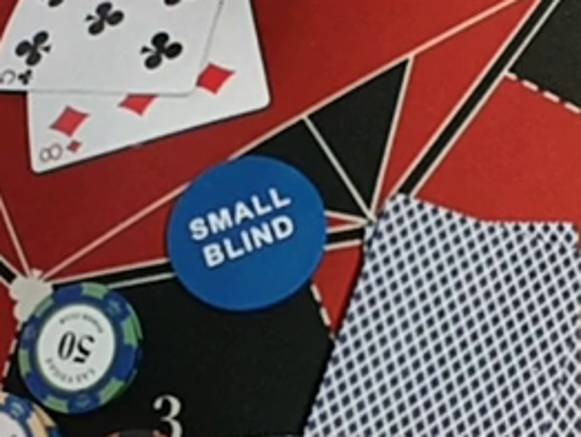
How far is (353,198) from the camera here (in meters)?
0.222

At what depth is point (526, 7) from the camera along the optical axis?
0.774ft

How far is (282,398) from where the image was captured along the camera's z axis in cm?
20.5

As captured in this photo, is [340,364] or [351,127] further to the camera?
[351,127]

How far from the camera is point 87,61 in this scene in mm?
256

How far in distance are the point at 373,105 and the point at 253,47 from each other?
0.046 metres

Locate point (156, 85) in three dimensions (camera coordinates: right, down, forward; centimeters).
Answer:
(-4.5, -4.5, 24.8)

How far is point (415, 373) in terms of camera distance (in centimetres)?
19.6

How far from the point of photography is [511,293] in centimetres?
20.0

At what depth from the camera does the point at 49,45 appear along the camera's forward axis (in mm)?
263

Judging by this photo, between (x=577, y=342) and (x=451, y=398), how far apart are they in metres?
0.039

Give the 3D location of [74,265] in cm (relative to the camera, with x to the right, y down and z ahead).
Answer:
(-6.9, 1.4, 23.2)

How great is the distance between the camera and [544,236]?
20.6cm

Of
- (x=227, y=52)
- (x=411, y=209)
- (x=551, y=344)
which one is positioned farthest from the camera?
(x=227, y=52)

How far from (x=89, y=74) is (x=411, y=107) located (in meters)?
0.112

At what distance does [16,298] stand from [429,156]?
139 millimetres

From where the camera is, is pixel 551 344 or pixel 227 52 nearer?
pixel 551 344

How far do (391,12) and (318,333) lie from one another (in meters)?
0.111

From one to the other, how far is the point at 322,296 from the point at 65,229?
8.9cm

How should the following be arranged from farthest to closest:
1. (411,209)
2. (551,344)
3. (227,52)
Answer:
(227,52)
(411,209)
(551,344)

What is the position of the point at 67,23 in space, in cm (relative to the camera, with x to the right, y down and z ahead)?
(-8.2, -7.4, 26.5)

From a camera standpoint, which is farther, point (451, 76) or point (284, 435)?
point (451, 76)

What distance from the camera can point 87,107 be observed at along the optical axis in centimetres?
25.1
